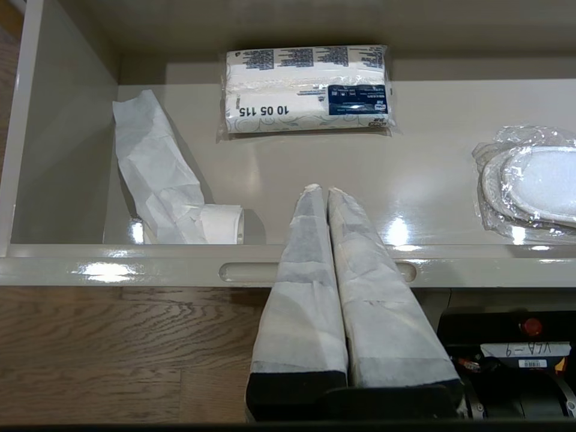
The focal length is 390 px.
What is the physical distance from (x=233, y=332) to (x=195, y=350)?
0.289 feet

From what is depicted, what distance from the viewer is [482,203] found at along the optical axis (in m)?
0.465

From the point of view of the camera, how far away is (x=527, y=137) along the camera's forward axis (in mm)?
479

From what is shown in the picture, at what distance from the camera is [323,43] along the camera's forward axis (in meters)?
0.487

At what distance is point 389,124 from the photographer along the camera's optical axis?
0.467 metres

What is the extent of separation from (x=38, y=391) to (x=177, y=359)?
296 millimetres

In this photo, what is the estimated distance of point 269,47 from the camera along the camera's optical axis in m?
0.494

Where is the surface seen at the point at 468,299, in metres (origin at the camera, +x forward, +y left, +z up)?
(0.594, -0.276, -0.128)

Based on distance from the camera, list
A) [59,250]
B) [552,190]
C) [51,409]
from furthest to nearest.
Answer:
[51,409] → [552,190] → [59,250]

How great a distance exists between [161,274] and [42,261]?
100mm

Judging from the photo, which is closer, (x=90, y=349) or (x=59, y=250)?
(x=59, y=250)

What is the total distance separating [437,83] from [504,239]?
21.0 centimetres

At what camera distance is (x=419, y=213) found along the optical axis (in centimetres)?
46.4

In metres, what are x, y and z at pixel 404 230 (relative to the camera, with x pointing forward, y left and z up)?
(0.459, -0.137, -0.018)

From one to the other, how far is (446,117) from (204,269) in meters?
0.361

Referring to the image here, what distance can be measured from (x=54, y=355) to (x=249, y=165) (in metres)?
0.675

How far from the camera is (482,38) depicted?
1.555ft

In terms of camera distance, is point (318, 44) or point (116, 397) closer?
point (318, 44)

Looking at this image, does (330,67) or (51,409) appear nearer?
(330,67)

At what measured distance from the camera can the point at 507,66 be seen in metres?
0.501

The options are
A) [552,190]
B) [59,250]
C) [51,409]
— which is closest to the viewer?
[59,250]

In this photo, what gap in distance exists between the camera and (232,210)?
421 millimetres

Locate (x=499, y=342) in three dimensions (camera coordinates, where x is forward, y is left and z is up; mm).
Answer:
(581, -317, -190)
